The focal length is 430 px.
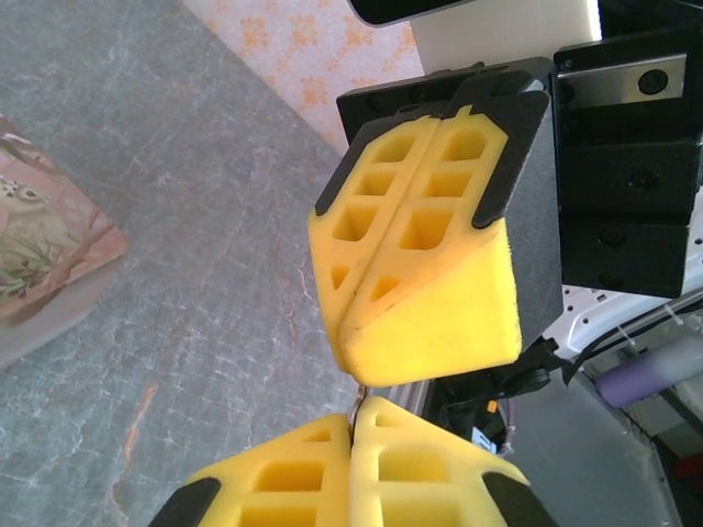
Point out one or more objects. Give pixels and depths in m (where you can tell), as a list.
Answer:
- key [359,407]
- pink picture-printed tin [43,250]: 0.234 m

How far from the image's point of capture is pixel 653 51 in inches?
4.08

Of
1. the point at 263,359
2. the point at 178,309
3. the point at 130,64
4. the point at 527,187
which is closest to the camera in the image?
the point at 527,187

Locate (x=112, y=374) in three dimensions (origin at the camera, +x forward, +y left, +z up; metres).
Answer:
(0.301, 0.164, -0.078)

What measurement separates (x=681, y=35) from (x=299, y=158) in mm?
578

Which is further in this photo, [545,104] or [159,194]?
[159,194]

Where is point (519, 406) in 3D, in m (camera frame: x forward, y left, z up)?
(0.629, -0.253, -0.208)

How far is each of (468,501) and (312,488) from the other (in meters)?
0.026

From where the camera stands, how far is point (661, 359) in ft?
2.657

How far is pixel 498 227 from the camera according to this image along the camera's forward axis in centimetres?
7.9

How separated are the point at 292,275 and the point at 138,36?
392 millimetres

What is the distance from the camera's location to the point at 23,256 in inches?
8.88

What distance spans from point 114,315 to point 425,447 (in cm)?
32.0

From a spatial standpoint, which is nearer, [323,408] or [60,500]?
[60,500]

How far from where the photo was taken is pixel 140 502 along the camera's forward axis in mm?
268

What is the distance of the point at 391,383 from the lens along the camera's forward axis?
89mm

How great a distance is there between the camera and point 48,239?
0.239 m

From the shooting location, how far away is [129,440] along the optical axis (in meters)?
0.284
